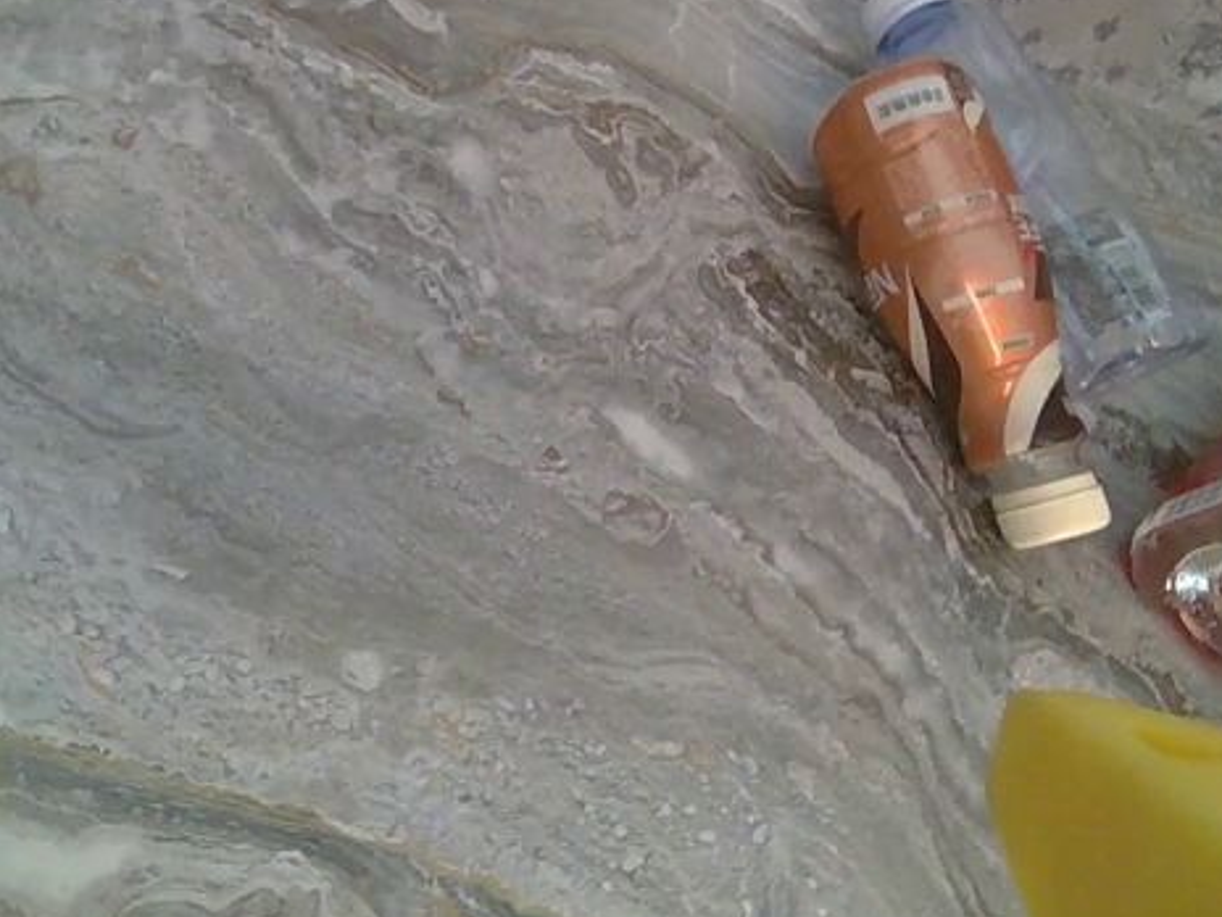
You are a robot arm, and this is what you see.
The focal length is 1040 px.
Which way, right or left in the camera's view, would the brown bottle @ x=923, y=188 move if kicked on the side turned away from the red-and-white bottle @ x=1215, y=557? -> right
Two claims: the brown bottle @ x=923, y=188 is to the left of the red-and-white bottle @ x=1215, y=557, or the brown bottle @ x=923, y=188 is to the right of the red-and-white bottle @ x=1215, y=557, from the camera's view. Which direction appears in the true claim: left or right? -> left
If you rotated this photo by 180 degrees, would the brown bottle @ x=923, y=188 be the lower of the two, compared with the red-and-white bottle @ x=1215, y=557? -> yes
